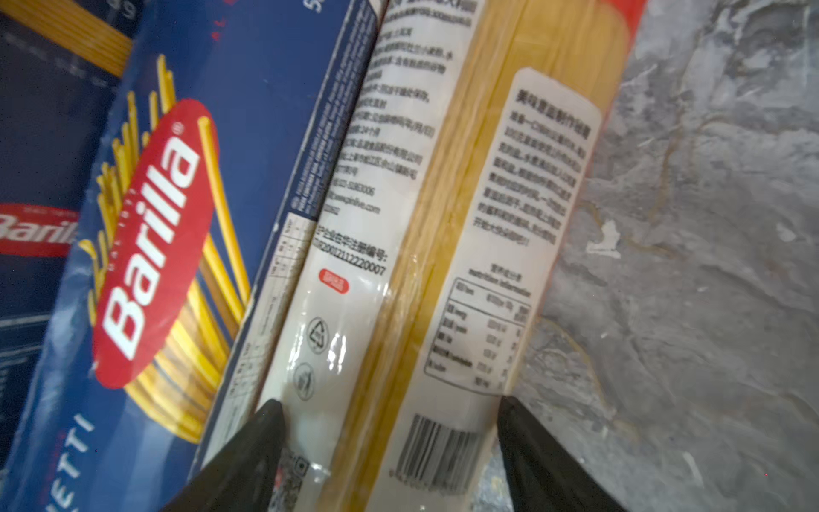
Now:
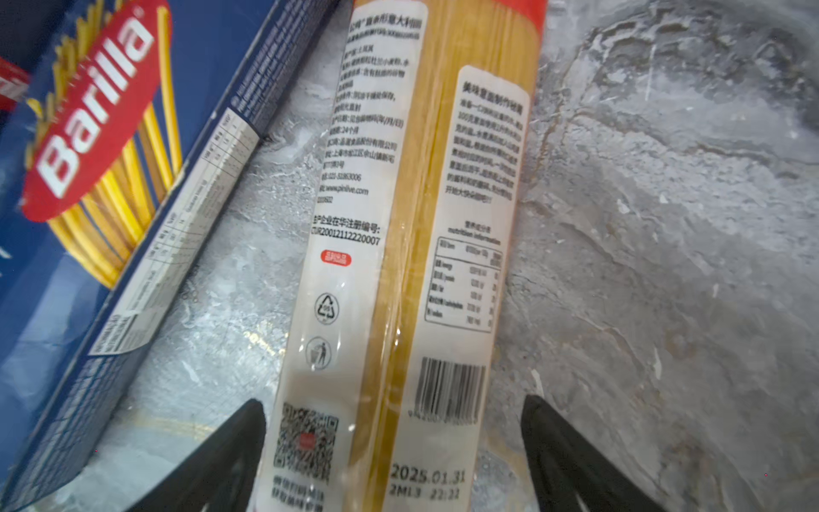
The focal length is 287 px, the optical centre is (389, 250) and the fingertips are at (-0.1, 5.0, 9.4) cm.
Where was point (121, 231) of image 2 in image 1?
[199, 382]
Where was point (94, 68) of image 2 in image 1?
[142, 203]
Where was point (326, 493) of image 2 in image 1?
out of view
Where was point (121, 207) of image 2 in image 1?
[195, 356]
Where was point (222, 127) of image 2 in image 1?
[285, 235]
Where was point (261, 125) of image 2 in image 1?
[319, 211]
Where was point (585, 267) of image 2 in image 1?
[741, 318]
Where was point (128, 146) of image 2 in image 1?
[192, 289]
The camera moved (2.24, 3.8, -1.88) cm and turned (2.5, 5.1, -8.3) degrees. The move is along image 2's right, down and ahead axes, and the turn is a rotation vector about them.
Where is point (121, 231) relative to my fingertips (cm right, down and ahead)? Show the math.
Match in image 1: (199, 382)
Lens distortion: small
Corrected for the turn = (199, 382) rotated by (-2.5, -5.1, 8.3) degrees = (135, 374)
Parallax in y = 374 − 231 = 143 px
Pixels from centre = 374 − 250 = 124 px
Depth = (focal length × move down − pixels from centre × move ahead) ÷ parallax = (287 × 3.8 − 124 × (-1.88)) ÷ 143 = (1090.6 − (-233.12)) ÷ 143 = 1323.72 ÷ 143 = 9.3 cm
Right of the camera = (x − centre x) × depth ÷ focal length = (121 − 389) × 9.3 ÷ 287 = -8.7 cm
Down from the camera = (y − centre y) × depth ÷ focal length = (231 − 250) × 9.3 ÷ 287 = -0.6 cm
From the fingertips = (right, down, depth) − fingertips = (-8.7, -0.6, 9.3) − (-0.1, 5.0, 9.4) = (-8.6, -5.6, -0.1) cm
Is that point where the fingertips would close? no
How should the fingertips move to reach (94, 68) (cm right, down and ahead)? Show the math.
Match in image 1: (142, 203)
Lens distortion: small
Corrected for the turn = (142, 203) rotated by (-2.5, -5.1, 8.3) degrees = (106, 173)
Parallax in y = 173 − 68 = 105 px
Pixels from centre = 173 − 250 = -77 px
Depth = (focal length × move down − pixels from centre × move ahead) ÷ parallax = (287 × 3.8 − (-77) × (-1.88)) ÷ 105 = (1090.6 − 144.76) ÷ 105 = 945.84 ÷ 105 = 9.0 cm
Right of the camera ≈ -9.3 cm
Down from the camera ≈ -5.4 cm
From the fingertips = (right, down, depth) − fingertips = (-9.3, -5.4, 9.0) − (-0.1, 5.0, 9.4) = (-9.2, -10.4, -0.4) cm
Is that point where the fingertips would close? no
